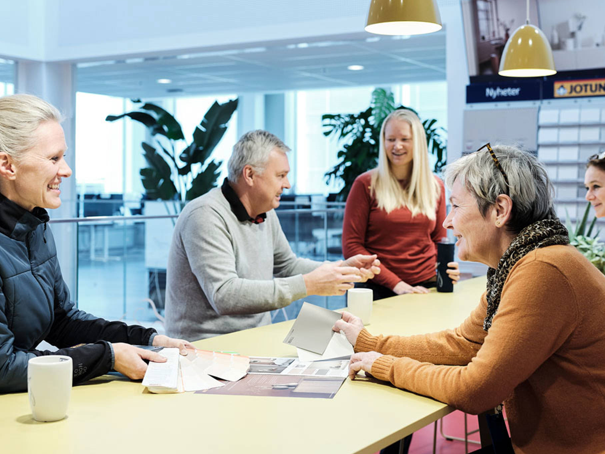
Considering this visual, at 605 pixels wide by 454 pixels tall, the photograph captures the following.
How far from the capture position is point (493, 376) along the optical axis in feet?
4.89

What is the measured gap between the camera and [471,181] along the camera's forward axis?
1.69 meters

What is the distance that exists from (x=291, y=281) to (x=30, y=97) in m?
1.04

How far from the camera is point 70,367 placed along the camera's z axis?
1434 millimetres

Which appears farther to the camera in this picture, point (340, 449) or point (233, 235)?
point (233, 235)

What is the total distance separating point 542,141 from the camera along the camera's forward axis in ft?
18.1

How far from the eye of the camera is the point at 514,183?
1.64 metres

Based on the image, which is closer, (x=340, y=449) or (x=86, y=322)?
(x=340, y=449)

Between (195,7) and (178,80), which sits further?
(178,80)

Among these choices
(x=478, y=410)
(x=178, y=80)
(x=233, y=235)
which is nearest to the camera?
(x=478, y=410)

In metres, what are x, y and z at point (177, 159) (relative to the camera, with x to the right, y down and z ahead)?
(-1.27, -0.69, 7.23)

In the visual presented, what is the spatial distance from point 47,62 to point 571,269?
770 cm

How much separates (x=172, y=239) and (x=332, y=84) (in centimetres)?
853

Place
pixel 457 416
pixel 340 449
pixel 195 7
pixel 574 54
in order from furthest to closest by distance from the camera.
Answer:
pixel 195 7 > pixel 574 54 > pixel 457 416 > pixel 340 449

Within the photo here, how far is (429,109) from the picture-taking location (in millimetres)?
12895

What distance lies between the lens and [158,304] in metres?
5.99

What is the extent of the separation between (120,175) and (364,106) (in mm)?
4739

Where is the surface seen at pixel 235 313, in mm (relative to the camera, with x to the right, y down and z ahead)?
(-225, 291, 2402)

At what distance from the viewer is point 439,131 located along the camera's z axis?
32.3 feet

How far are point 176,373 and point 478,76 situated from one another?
4.55m

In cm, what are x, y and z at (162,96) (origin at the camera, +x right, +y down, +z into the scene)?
(-244, -228, 1249)

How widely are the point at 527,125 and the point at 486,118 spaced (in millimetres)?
328

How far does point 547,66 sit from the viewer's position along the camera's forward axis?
3.67 metres
